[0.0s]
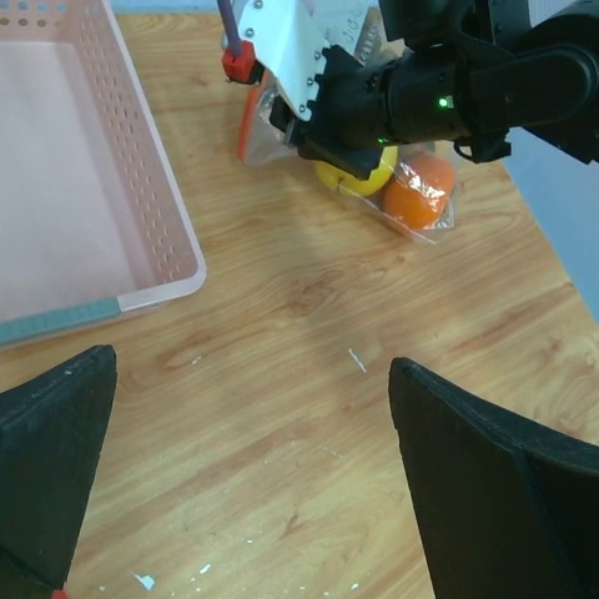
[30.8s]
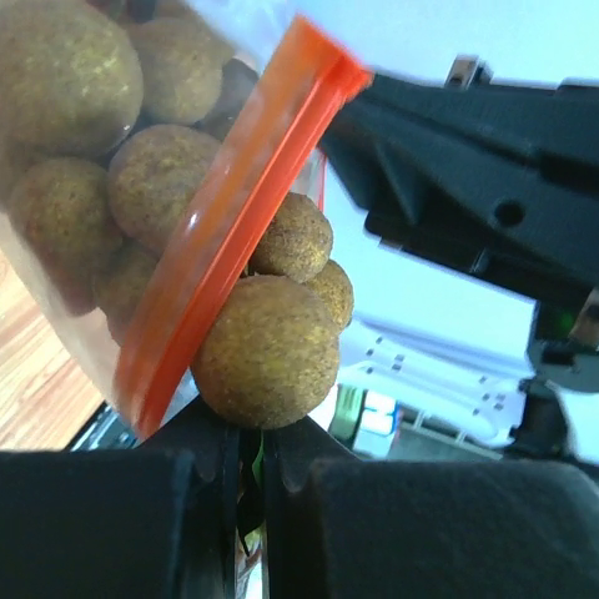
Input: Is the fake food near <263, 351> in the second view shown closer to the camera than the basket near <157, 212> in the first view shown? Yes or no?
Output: yes
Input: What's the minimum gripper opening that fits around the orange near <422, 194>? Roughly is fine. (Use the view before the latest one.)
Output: 0.06m
